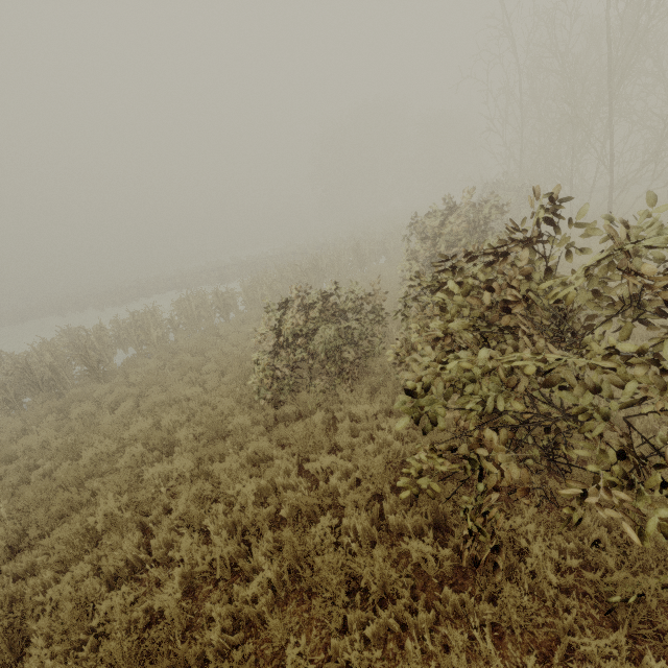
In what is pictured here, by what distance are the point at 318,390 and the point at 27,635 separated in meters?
5.41

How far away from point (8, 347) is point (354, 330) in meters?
33.7

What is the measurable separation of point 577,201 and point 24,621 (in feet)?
99.7

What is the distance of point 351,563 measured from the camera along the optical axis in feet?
12.7

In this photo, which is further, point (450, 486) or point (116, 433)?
point (116, 433)

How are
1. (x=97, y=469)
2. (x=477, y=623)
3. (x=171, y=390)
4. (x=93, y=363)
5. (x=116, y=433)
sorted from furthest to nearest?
(x=93, y=363) → (x=171, y=390) → (x=116, y=433) → (x=97, y=469) → (x=477, y=623)

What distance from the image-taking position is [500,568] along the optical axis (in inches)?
111

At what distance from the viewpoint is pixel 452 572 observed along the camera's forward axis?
3.87 metres

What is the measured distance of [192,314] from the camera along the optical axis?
16.2 m

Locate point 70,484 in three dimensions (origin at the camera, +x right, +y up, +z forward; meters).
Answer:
(-5.06, -2.89, 6.41)

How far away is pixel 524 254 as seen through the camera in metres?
3.34

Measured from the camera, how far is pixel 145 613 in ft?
13.9

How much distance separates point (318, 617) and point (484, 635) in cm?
176

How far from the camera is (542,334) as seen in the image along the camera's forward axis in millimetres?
3592

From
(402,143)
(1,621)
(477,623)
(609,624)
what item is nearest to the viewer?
(477,623)

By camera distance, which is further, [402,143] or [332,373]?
[402,143]

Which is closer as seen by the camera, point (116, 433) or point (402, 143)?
point (116, 433)

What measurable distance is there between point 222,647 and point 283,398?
4.49 m

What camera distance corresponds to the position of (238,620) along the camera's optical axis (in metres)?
3.95

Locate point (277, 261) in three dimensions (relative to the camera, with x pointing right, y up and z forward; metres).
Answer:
(-4.80, 6.13, 28.20)

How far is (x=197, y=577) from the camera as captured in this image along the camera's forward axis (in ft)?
15.1
